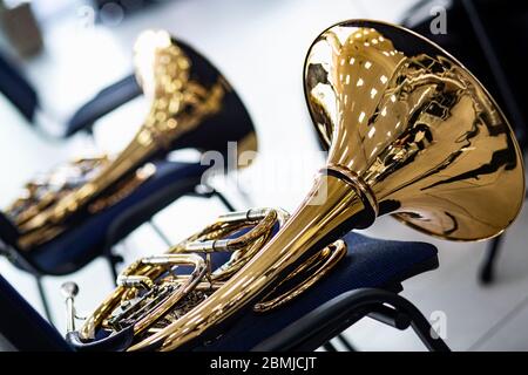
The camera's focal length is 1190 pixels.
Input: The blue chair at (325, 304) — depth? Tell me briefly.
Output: It's about 1.3 metres away.
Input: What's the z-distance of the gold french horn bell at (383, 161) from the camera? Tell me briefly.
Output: Depth: 1.4 metres.
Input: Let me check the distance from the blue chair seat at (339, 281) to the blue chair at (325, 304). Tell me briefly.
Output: Roughly 0.1 metres.
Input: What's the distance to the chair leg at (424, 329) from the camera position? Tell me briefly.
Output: I'd say 1.4 metres.
